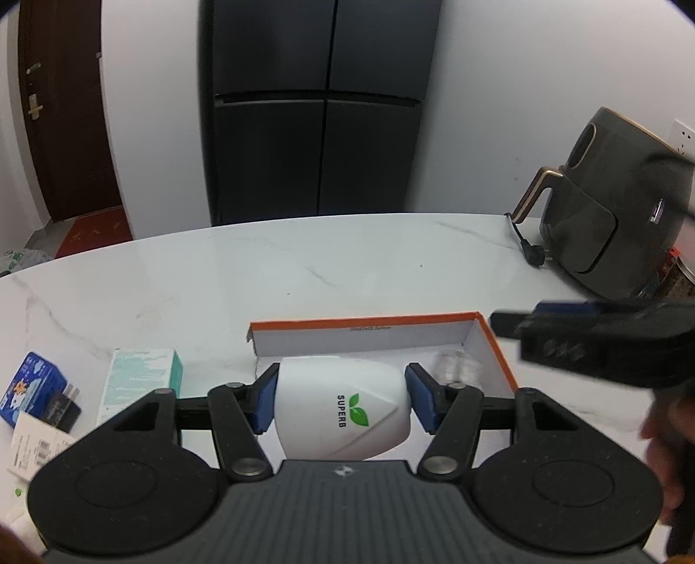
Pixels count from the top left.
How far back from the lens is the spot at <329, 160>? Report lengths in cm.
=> That's 119.7 cm.
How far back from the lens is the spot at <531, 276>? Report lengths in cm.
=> That's 46.4 cm.
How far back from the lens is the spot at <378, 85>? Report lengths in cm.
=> That's 103.1 cm.
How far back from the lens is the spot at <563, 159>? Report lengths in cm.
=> That's 66.5 cm.
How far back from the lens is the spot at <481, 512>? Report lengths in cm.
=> That's 4.5 cm.
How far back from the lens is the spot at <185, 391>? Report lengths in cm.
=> That's 27.1 cm.
